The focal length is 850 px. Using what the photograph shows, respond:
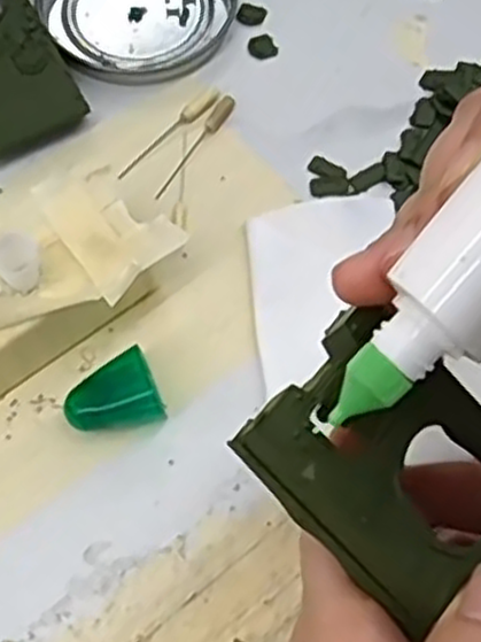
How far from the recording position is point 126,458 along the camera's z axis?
27.5 cm

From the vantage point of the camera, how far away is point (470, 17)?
1.155 feet

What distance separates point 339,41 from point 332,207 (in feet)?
0.263

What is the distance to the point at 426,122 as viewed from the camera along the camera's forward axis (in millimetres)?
327

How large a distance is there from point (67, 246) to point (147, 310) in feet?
0.135

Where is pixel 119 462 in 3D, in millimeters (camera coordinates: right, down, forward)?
(-39, 46, 275)

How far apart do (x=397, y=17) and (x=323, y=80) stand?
0.046 metres

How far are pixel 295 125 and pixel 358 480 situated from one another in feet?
0.621

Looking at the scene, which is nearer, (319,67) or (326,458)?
(326,458)

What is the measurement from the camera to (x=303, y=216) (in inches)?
12.22

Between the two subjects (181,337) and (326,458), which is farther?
(181,337)

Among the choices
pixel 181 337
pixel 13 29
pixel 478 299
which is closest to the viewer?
pixel 478 299

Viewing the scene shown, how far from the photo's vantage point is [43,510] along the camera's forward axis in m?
0.269

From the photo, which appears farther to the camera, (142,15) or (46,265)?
(142,15)

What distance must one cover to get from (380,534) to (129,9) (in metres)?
0.256

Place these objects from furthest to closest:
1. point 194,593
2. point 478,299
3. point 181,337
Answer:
point 181,337
point 194,593
point 478,299

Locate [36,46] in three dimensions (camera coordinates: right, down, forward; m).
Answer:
(-0.078, -0.104, 0.320)

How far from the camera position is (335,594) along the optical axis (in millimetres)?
184

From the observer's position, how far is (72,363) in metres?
0.287

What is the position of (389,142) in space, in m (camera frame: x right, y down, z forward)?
(0.056, -0.067, 0.326)

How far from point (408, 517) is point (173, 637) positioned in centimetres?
11.0

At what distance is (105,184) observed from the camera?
0.278 meters

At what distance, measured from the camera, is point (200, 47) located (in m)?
0.344
